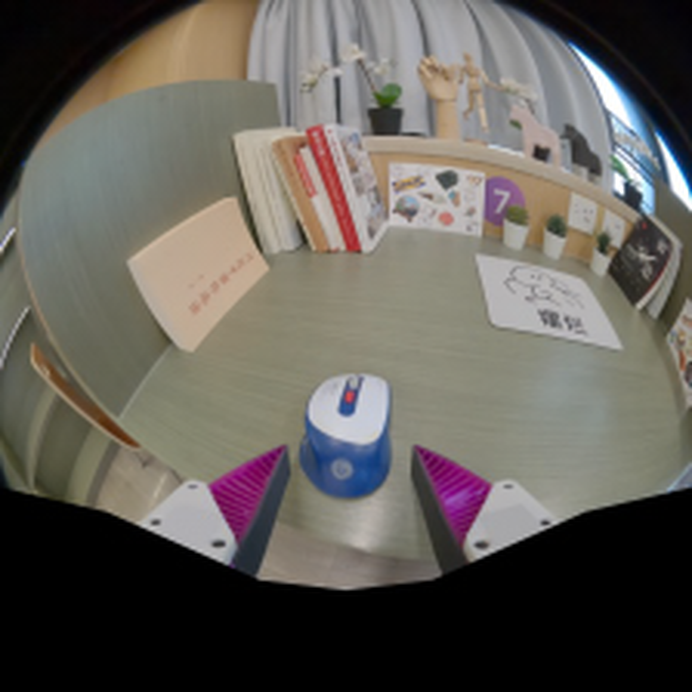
At what distance from the camera does pixel column 254, row 474 appear?
Answer:
That's 11.9 cm.
Does the camera see pixel column 344, row 452 from a shorter distance than pixel column 446, row 322?
Answer:
Yes
I want to know how far pixel column 344, row 452 is from pixel column 193, row 230.
Answer:
It comes to 33.9 cm.
Any idea how far pixel column 189, row 322 is from pixel column 273, row 366?
Answer:
It's about 14.2 cm.
Find the depth of pixel column 189, row 322.
Answer:
Approximately 31.5 cm.
quick q: pixel column 193, row 230 under 23 cm from the cam?
Answer:
No
